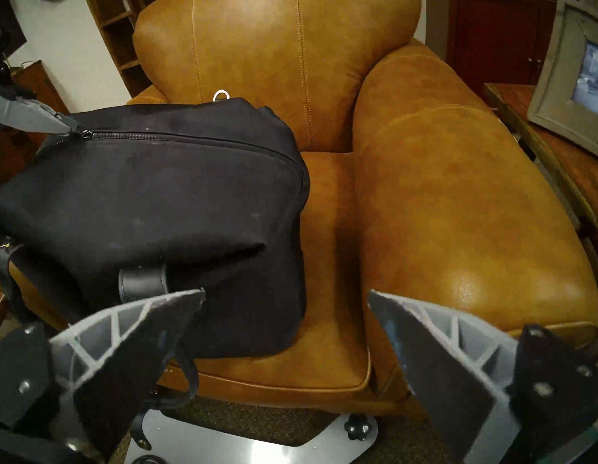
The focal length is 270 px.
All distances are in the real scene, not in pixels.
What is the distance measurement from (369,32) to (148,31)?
0.622 meters

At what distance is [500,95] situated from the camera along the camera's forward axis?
20.55 inches

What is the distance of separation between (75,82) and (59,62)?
8.55 inches

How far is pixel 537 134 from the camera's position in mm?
415

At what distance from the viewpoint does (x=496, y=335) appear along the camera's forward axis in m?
0.070

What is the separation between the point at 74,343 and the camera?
5.9cm

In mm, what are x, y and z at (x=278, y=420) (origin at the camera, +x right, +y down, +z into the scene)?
(-53, 521, 707)

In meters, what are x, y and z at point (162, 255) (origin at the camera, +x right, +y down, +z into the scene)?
(-0.108, 0.019, 0.206)

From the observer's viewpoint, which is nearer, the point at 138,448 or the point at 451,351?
the point at 451,351

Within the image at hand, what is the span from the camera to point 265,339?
0.345m

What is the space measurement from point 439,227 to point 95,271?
0.323 m

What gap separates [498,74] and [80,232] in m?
1.672

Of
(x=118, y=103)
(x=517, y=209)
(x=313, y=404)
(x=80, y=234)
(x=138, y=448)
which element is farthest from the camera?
(x=118, y=103)

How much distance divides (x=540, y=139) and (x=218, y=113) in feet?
1.720

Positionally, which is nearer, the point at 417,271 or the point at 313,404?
the point at 417,271

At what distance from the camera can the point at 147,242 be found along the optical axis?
0.203m

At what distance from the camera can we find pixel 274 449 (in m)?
0.609

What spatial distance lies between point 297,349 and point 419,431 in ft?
1.784

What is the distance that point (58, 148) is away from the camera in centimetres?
23.0

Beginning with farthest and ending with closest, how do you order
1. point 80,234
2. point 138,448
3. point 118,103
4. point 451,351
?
point 118,103 → point 138,448 → point 80,234 → point 451,351

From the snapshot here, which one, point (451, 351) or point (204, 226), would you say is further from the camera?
point (204, 226)

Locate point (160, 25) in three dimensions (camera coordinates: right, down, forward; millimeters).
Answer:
(-384, -580, 639)

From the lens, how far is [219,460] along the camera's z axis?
59.9cm
